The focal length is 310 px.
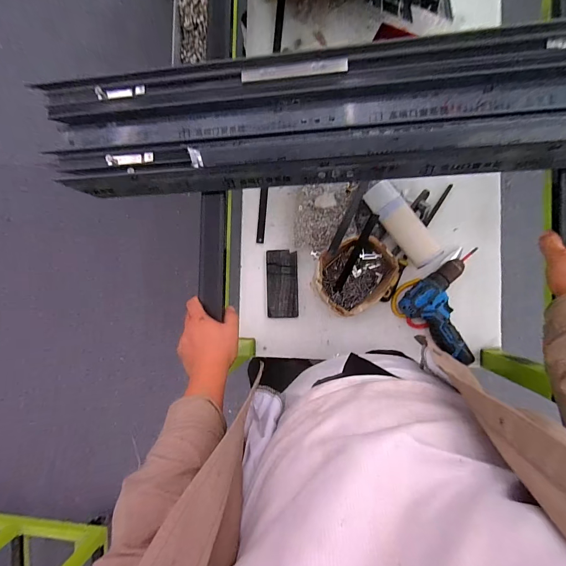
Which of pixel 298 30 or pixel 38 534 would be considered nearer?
pixel 298 30

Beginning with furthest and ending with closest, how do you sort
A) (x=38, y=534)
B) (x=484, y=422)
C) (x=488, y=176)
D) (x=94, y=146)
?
(x=38, y=534), (x=488, y=176), (x=94, y=146), (x=484, y=422)

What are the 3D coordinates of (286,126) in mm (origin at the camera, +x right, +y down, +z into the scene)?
(6, -248, 492)

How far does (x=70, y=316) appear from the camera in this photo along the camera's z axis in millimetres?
1670

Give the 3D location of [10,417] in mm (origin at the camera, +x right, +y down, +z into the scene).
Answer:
(-1308, 645, 1490)

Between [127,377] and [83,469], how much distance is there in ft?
1.448

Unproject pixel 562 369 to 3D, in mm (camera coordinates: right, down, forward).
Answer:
(333, 102, 369)

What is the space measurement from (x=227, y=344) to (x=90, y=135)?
0.435 meters

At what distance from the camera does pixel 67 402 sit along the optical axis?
1.553m

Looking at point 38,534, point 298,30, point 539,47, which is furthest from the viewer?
point 38,534

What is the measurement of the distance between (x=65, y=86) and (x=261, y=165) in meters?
0.367

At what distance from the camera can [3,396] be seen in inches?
58.27

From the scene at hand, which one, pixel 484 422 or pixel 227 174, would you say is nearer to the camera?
pixel 484 422

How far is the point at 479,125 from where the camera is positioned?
41.5cm

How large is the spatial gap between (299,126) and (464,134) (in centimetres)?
23.6

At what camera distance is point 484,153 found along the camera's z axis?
0.432 meters

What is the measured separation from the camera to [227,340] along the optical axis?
0.508 metres

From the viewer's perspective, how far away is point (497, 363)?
649 mm

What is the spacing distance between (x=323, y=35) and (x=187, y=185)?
562 millimetres

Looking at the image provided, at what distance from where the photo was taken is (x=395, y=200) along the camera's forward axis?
2.141 feet

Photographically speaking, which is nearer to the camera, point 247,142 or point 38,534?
point 247,142

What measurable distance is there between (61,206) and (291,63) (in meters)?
1.919

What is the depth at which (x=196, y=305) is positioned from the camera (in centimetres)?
52.7
